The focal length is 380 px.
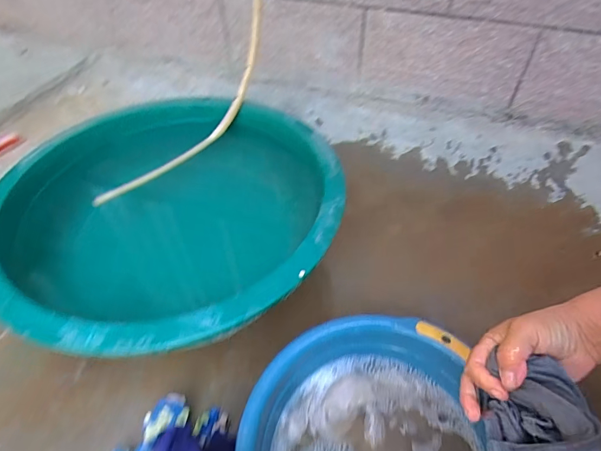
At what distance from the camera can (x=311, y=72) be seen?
1.129 meters

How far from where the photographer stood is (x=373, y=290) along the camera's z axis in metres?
0.866

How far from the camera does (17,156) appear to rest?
3.516 feet

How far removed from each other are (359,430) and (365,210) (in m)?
0.481

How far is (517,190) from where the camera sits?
0.904 meters

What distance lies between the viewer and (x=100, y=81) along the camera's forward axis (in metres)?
1.252

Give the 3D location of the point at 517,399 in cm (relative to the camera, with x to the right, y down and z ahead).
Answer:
(18.2, 14.6, 31.6)

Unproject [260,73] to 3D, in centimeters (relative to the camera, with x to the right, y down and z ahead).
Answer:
(-12.1, -46.0, 114.8)

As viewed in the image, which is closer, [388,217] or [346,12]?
[388,217]

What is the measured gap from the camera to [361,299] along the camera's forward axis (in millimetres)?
863

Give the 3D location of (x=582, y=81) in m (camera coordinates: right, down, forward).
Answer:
(0.670, -0.342, 0.887)

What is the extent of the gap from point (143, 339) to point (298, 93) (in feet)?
3.068

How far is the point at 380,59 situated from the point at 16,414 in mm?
1075

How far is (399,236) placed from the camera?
0.876m

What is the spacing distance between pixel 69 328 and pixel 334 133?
785mm

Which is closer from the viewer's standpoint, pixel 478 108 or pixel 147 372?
pixel 147 372

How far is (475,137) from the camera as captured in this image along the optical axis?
3.308 feet

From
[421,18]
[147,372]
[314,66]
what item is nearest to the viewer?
[147,372]

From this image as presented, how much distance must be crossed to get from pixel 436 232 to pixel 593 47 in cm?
53.1

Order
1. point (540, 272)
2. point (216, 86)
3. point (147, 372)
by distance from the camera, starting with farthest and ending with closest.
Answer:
point (216, 86), point (540, 272), point (147, 372)

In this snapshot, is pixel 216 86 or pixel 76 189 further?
pixel 216 86

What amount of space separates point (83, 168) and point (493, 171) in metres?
0.927

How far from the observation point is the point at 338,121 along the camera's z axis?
41.79 inches
